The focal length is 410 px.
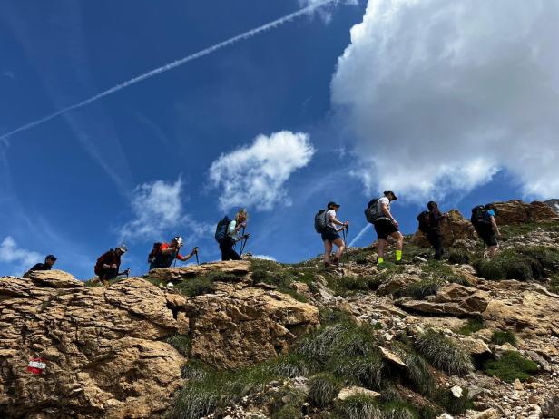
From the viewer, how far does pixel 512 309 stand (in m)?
10.4

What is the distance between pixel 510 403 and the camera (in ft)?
23.6

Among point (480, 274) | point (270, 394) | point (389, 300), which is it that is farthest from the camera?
point (480, 274)

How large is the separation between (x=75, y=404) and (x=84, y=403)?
0.55 feet

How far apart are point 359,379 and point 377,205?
8946 millimetres

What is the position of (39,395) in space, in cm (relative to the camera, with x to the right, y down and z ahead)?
(-457, 355, 788)

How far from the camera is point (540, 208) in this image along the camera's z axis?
2706 cm

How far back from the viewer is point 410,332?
9328 mm

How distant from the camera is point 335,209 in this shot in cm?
1537

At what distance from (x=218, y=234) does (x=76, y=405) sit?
8452 millimetres

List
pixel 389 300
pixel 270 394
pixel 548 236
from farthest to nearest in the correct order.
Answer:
pixel 548 236, pixel 389 300, pixel 270 394

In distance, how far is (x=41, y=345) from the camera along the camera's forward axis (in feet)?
27.9

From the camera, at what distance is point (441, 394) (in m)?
7.45

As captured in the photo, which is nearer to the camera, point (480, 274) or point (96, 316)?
point (96, 316)

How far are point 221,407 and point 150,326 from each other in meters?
2.80

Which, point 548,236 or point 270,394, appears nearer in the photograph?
point 270,394

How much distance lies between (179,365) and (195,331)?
1.04 meters

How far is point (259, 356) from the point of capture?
9.12 meters

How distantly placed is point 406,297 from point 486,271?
4.51m

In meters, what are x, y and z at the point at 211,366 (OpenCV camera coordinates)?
(-1.46, 3.40, 8.94)

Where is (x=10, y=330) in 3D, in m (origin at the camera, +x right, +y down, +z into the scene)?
(-5.75, 2.59, 8.84)

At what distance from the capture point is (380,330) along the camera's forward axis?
9.57m

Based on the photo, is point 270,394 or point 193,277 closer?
point 270,394
